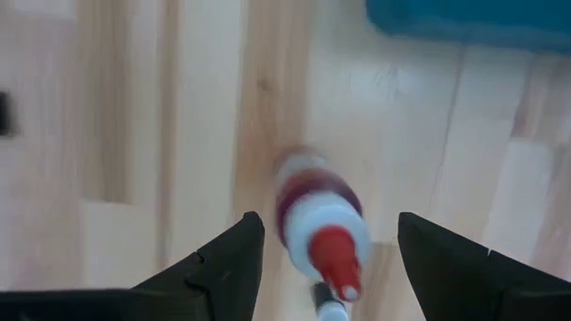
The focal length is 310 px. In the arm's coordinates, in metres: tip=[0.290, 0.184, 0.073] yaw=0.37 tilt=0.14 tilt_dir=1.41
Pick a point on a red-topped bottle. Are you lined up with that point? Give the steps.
Red-topped bottle: at (320, 221)
Spot straight below the gripper: (331, 222)
Error right in the image ≈ -0.005 m
Error up in the image ≈ 0.006 m
Image right, in the arm's axes = (cos(yaw), sin(yaw)) = (cos(0.37), sin(0.37)) = (0.932, 0.362)
Image up, in the arm's axes = (-sin(yaw), cos(yaw)) = (-0.362, 0.932)
Move = error right × image right + error up × image up = -0.005 × (0.932, 0.362) + 0.006 × (-0.362, 0.932) = (-0.007, 0.004) m
Target = tip + move = (0.290, 0.184) + (-0.007, 0.004) = (0.283, 0.188) m
Distance to move = √((-0.007)² + 0.004²) = 0.008 m
Lined up (within 0.02 m)? 0.008 < 0.02, so yes
